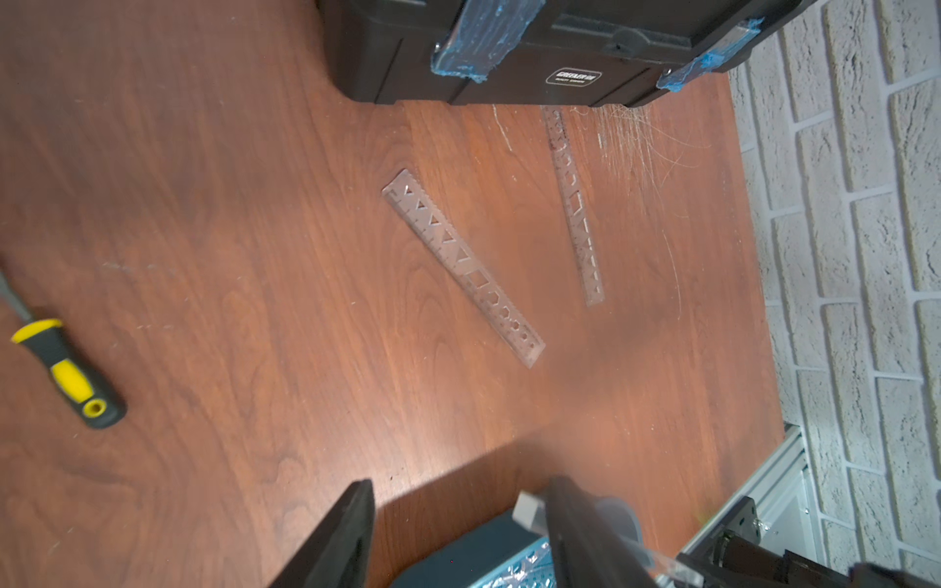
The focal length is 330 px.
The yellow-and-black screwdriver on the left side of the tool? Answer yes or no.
yes
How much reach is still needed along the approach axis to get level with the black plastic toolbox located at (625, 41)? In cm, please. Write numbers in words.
twenty-five centimetres
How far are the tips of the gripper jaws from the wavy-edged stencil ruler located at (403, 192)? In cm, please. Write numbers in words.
twenty-three centimetres
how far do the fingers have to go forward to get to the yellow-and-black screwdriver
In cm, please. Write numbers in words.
seven centimetres
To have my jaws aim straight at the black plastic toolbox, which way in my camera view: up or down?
up
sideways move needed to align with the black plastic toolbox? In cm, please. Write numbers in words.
right: thirteen centimetres
